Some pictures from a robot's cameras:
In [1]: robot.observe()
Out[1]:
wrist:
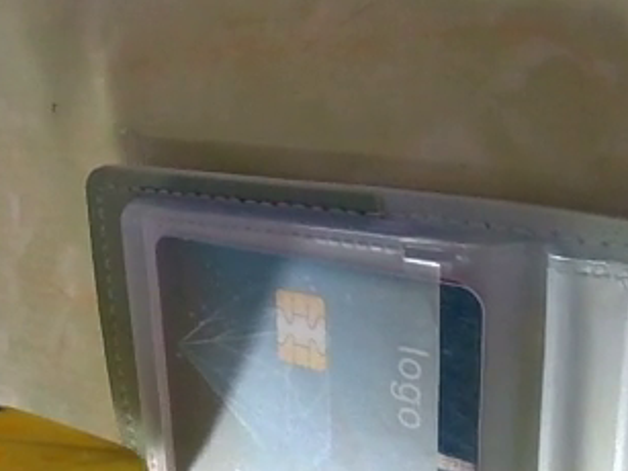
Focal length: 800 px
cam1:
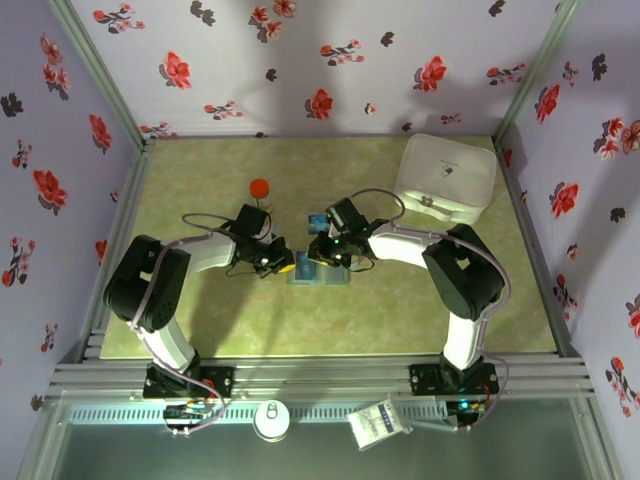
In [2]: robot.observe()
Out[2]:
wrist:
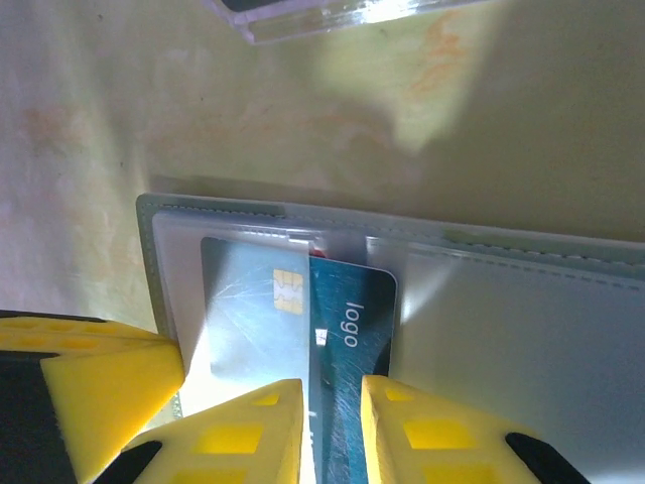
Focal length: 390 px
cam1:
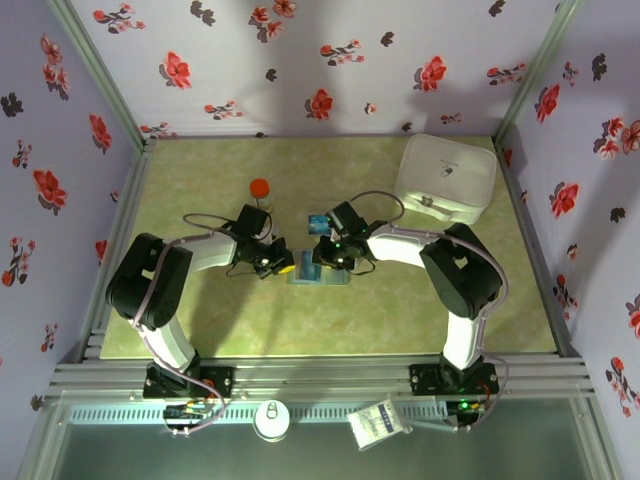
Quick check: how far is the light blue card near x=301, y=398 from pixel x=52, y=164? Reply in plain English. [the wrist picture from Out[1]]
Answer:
Estimated: 8 centimetres.
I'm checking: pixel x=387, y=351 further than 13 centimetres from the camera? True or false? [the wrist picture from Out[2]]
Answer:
False.
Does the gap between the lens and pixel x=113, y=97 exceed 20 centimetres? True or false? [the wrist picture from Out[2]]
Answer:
False.
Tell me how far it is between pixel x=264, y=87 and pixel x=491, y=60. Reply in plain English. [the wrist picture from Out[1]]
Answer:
Close to 4 centimetres.
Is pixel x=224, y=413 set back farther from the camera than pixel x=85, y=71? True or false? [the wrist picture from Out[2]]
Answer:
False.
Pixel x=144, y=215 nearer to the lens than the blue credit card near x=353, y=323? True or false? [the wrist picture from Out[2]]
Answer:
False.
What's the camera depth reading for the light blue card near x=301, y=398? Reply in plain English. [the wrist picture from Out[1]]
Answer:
I'd say 12 centimetres.
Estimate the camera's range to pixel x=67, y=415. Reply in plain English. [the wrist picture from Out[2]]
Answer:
The camera is 10 centimetres from pixel x=67, y=415.
